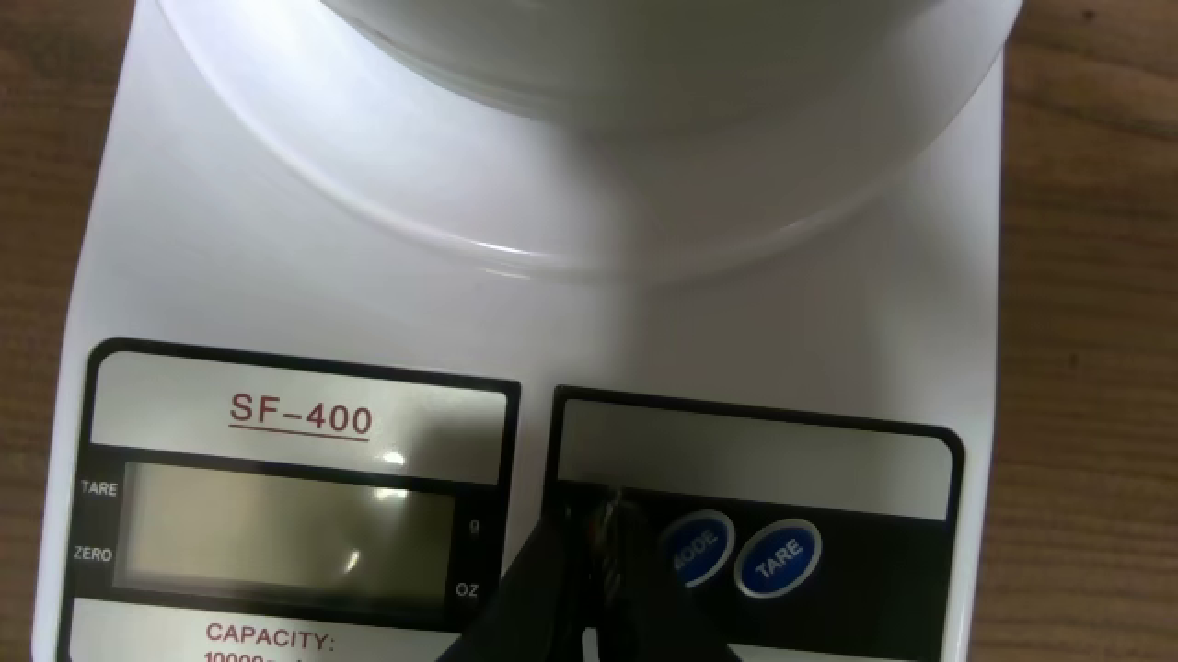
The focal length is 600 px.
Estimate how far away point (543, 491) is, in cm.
9.6
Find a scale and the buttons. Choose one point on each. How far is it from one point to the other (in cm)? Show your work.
Scale: at (554, 331), depth ≈ 9.6 cm
Buttons: at (698, 545), depth ≈ 9.7 cm
Difference in the image plane ≈ 4.2 cm
Depth difference = 9.7 − 9.6 = 0.1 cm
Distance = √(difference in the image plane² + depth difference²) = √(4.2² + 0.1²) = 4.2 cm
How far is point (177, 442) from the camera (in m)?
0.093
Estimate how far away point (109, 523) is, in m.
0.093
